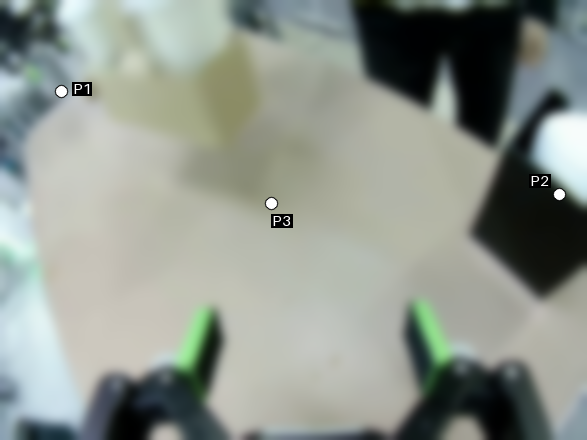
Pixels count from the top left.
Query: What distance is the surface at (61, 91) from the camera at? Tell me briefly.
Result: Roughly 169.0 cm from the viewpoint.
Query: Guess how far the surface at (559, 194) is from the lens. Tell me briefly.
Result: It's 18.0 cm away.
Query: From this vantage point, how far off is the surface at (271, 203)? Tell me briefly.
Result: The surface at (271, 203) sits about 39.7 cm away.
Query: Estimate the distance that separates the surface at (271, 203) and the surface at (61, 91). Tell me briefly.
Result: Roughly 216.0 cm in a straight line.
